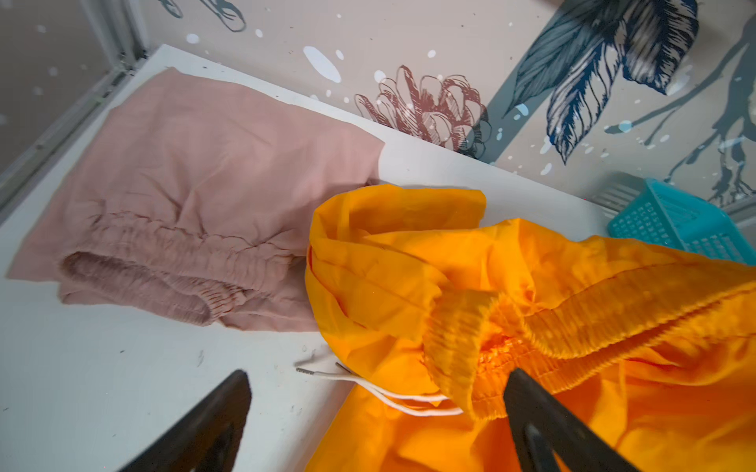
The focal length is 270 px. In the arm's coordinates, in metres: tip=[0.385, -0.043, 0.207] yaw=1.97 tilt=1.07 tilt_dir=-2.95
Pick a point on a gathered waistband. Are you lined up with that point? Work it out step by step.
Gathered waistband: pixel (593, 323)
Spot straight below the gripper: (301, 401)
Offset right in the image ≈ 0.175 m
Offset up in the image ≈ 0.039 m
Image right, in the arm's axes = (cos(yaw), sin(yaw)) = (cos(1.97), sin(1.97)) = (-0.389, 0.921)
Image up, in the arm's axes = (-sin(yaw), cos(yaw)) = (-0.921, -0.389)
Move = offset right × image right + offset up × image up = 0.175 × (-0.389, 0.921) + 0.039 × (-0.921, -0.389) = (-0.104, 0.146) m
New position = tip + move = (0.385, -0.043) + (-0.104, 0.146) = (0.281, 0.103) m
Distance to move = √((-0.104)² + 0.146²) = 0.179 m
Lined up (within 0.02 m)? 0.179 ≥ 0.02, so no
